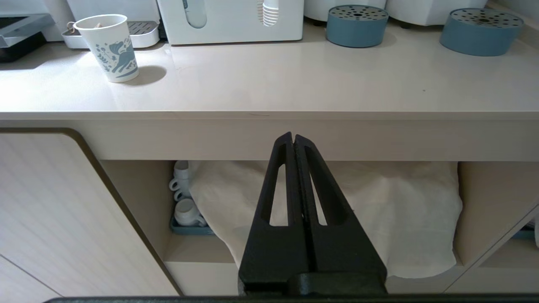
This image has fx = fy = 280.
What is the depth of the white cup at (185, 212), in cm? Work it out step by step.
Real size ≈ 8.0 cm
Edges: (179, 201), (193, 225)
Size in the image = √((193 − 179)² + (225 − 201)²) = 28 px
Distance = focal length × real size / size in the image = 280 × 8.0 / 28 = 80.0 cm
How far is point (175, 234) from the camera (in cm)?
78.5
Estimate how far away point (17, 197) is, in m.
0.528
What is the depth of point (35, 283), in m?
0.828
